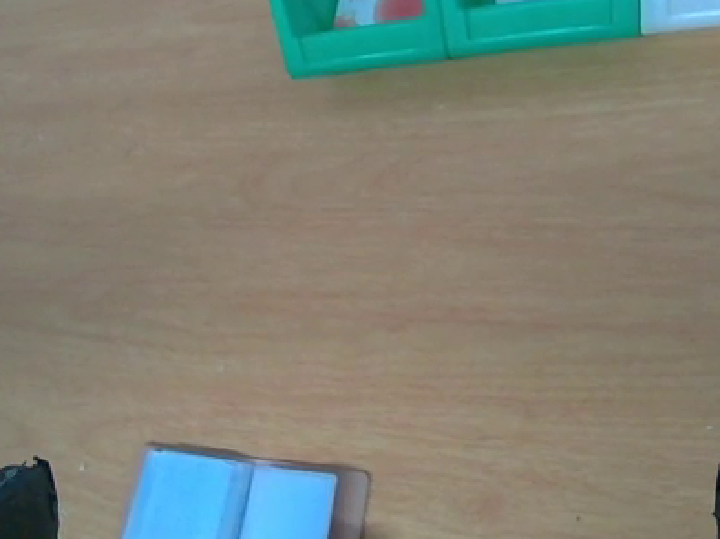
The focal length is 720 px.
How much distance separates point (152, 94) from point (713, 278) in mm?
460

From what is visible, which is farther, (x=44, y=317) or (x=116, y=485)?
(x=44, y=317)

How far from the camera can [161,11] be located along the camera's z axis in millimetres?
655

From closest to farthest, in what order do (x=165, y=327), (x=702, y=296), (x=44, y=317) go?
(x=702, y=296) < (x=165, y=327) < (x=44, y=317)

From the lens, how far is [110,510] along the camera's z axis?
45.6cm

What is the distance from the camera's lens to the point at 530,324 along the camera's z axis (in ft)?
1.33

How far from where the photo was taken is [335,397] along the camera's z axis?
0.43 metres

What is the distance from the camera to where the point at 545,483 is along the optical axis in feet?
1.21

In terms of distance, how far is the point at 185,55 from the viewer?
0.61 metres

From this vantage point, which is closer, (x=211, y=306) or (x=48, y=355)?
(x=211, y=306)

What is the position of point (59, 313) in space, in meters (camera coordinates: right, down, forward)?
(-0.225, 0.033, 0.544)

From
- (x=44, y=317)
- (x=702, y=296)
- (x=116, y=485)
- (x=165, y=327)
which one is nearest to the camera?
(x=702, y=296)

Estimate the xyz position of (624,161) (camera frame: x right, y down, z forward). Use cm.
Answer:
(15.8, -6.5, 42.4)

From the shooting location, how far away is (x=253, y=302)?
482mm

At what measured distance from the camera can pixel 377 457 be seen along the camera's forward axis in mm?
406

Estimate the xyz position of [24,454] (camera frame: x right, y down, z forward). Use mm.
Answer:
(-230, 127, 500)

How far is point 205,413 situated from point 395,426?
5.05 inches

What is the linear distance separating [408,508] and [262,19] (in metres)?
0.41

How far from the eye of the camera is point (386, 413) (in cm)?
41.5

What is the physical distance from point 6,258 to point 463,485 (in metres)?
0.42

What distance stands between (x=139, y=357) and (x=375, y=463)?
191 mm

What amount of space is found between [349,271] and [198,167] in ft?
0.55
